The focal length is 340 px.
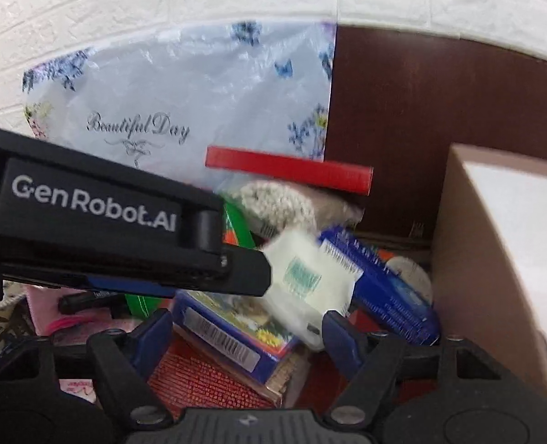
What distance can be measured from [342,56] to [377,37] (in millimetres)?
42

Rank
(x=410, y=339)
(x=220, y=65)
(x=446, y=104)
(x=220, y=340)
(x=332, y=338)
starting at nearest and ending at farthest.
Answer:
(x=332, y=338), (x=220, y=340), (x=410, y=339), (x=446, y=104), (x=220, y=65)

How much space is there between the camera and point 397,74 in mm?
294

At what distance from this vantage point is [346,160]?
13.45 inches

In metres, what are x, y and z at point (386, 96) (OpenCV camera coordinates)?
(0.112, -0.124, 0.306)

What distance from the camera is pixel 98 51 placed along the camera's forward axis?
1.181 feet

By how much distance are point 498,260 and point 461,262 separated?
6.9 centimetres

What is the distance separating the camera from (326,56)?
0.305 metres

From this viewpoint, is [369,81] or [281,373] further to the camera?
[369,81]

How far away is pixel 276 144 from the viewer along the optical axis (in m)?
0.354

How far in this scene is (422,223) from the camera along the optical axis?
34.3 cm

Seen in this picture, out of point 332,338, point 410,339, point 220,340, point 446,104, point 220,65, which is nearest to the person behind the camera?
point 332,338

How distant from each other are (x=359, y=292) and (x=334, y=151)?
0.582 ft

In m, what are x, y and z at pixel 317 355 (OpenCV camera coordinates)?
(0.023, 0.067, 0.161)

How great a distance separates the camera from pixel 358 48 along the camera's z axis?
295 mm

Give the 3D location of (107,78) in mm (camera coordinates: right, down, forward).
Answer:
(-211, -189, 372)

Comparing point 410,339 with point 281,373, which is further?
point 410,339

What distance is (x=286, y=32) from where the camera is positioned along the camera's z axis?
0.999ft

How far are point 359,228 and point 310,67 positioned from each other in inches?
7.04

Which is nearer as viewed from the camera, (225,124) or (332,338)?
(332,338)

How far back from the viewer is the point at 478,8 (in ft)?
0.879

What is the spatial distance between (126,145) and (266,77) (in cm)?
20.5

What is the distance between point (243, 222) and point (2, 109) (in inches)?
21.96
